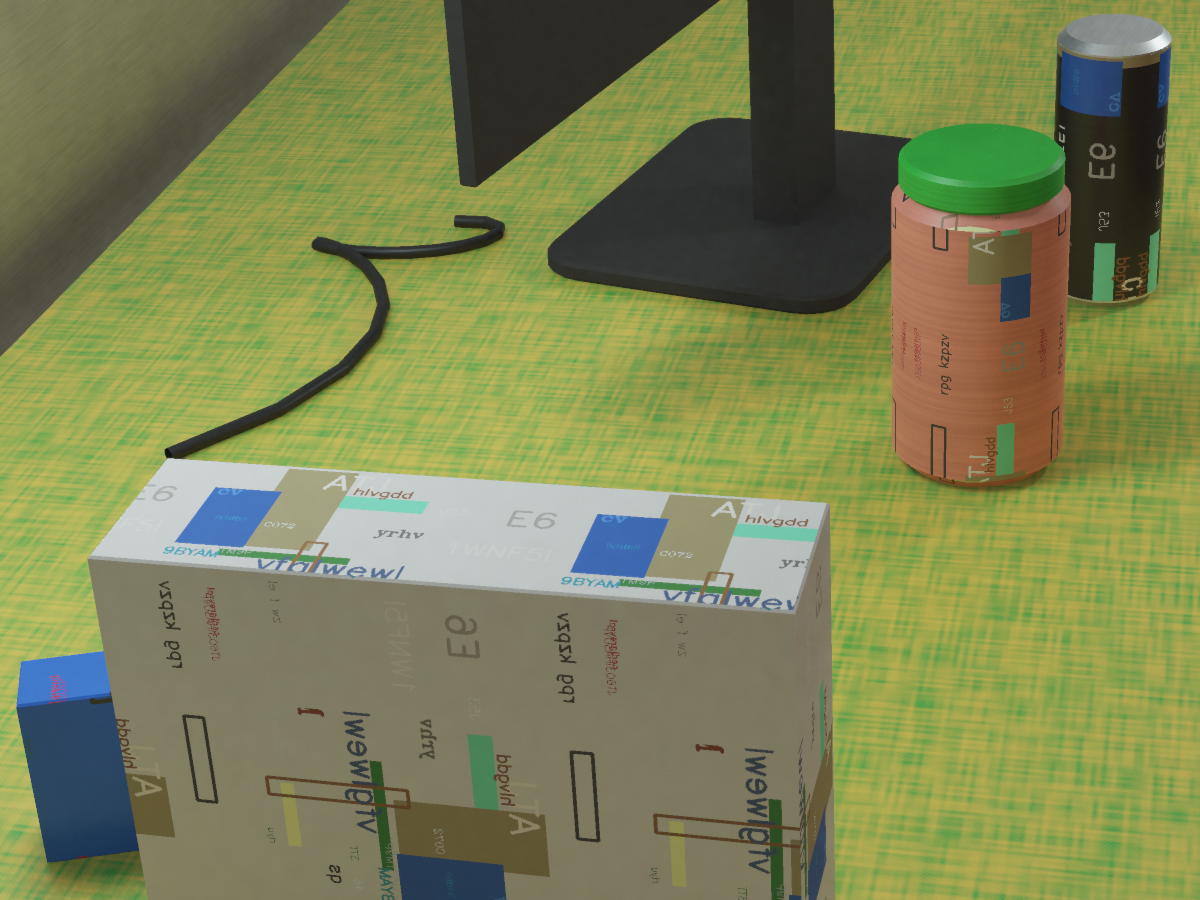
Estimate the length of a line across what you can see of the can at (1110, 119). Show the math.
Real size: about 14.0 cm
Edges: (1103, 306), (1115, 14)
Apparent size = sqrt((1115 - 1103)^2 + (306 - 14)^2) = 292 px
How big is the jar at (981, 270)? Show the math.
Real size: about 15.4 cm
Edges: (981, 123), (981, 486)
Apparent size = 486 - 123 = 363 px
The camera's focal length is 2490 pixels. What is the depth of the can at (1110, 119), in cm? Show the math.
Distance = focal length * real size / apparent size = 2490 * 14.0 / 292 = 119.4 cm
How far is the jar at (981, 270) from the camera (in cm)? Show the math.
Distance = focal length * real size / apparent size = 2490 * 15.4 / 363 = 105.6 cm
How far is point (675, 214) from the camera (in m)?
1.327
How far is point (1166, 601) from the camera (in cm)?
98.2
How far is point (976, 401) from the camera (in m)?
1.045
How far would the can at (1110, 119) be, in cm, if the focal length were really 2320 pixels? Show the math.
Distance = focal length * real size / apparent size = 2320 * 14.0 / 292 = 111.2 cm
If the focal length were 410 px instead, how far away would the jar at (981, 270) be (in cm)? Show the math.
Distance = focal length * real size / apparent size = 410 * 15.4 / 363 = 17.4 cm
